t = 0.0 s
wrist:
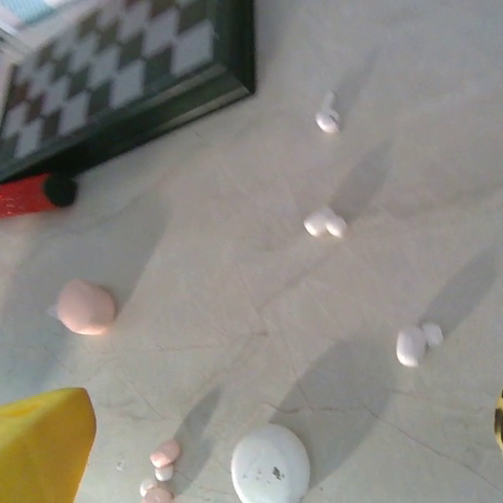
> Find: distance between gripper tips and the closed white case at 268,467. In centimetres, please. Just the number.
16.6
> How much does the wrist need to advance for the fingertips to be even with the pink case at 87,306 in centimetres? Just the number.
22.3
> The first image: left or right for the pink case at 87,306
left
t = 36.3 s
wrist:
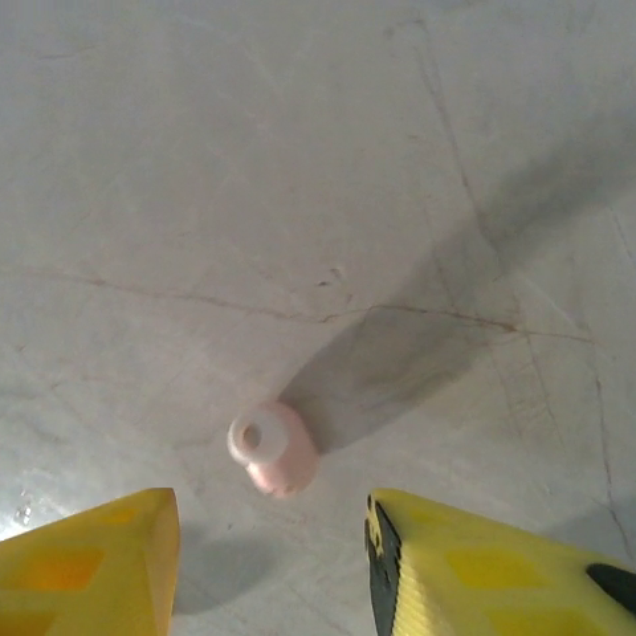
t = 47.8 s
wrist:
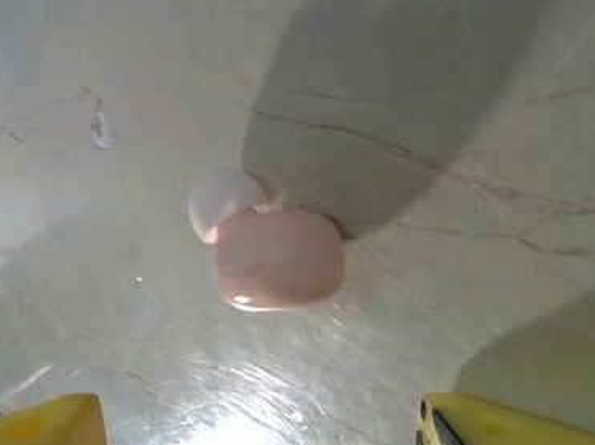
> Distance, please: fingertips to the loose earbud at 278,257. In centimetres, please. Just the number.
2.6
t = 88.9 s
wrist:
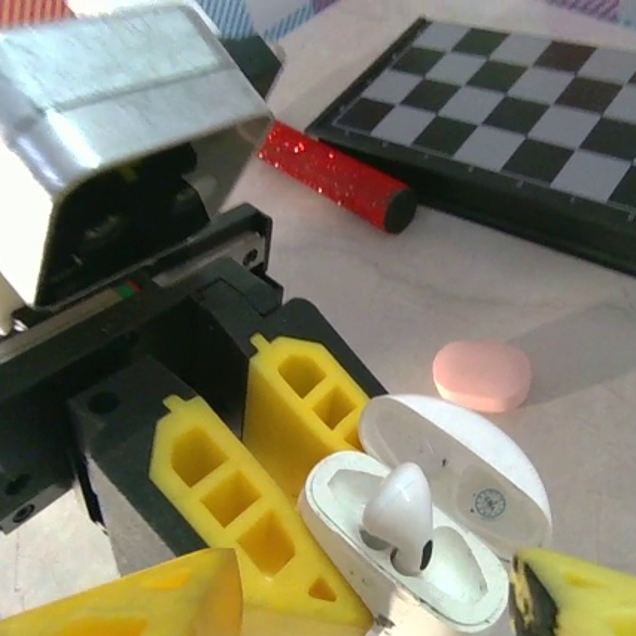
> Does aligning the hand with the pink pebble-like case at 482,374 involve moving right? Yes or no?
yes
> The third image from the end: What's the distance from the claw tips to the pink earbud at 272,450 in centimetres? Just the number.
2.9
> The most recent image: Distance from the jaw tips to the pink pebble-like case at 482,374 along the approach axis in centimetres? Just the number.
24.5
